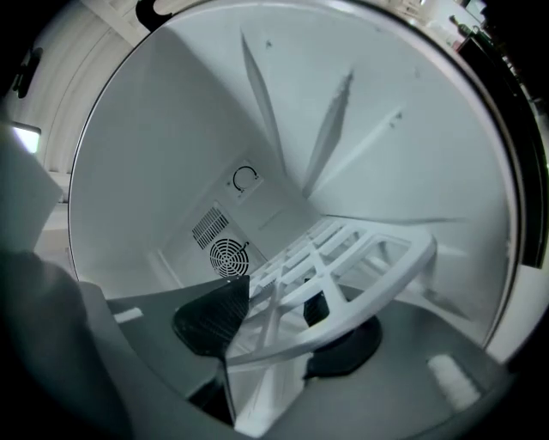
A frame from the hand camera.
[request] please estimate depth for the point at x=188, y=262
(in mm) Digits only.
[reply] 250
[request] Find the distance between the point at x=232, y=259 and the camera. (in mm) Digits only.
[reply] 224
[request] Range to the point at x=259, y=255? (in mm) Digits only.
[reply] 223
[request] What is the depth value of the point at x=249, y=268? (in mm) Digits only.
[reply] 222
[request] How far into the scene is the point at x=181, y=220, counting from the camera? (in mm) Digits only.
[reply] 246
